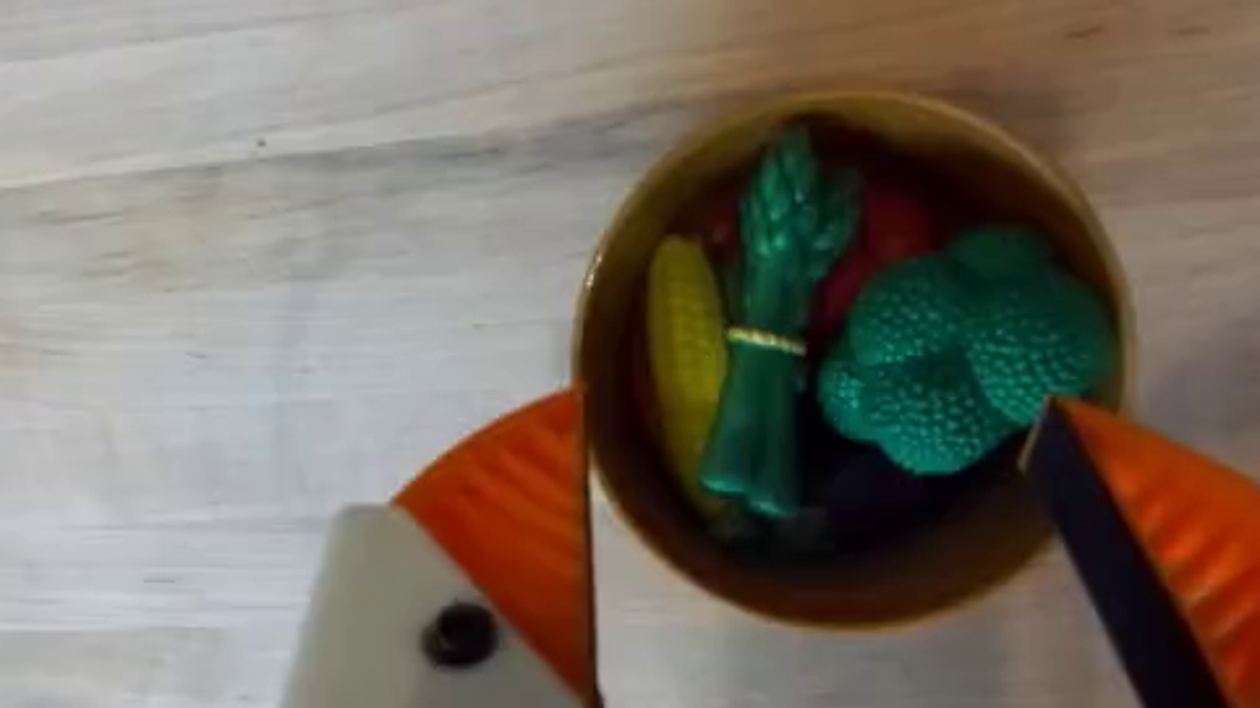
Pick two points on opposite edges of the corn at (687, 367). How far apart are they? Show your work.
True size: about 7.9 cm
Edge pixels: (687, 239), (687, 495)
Size in the image = 495 - 239 = 256 px
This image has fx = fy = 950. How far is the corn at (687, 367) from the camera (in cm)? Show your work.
Distance = focal length * true size / size in the image = 950 * 7.9 / 256 = 29.3 cm
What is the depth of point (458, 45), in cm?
34.8
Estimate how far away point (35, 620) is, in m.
0.402
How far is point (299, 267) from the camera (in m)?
0.370
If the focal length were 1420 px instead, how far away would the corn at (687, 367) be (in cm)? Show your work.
Distance = focal length * true size / size in the image = 1420 * 7.9 / 256 = 43.8 cm
